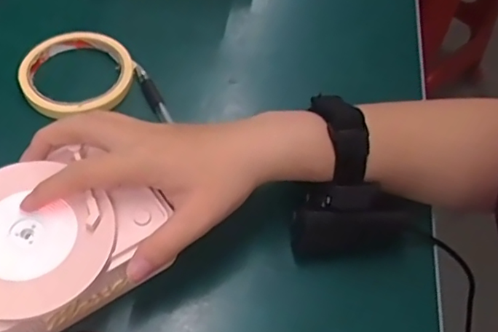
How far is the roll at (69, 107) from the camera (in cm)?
45.7
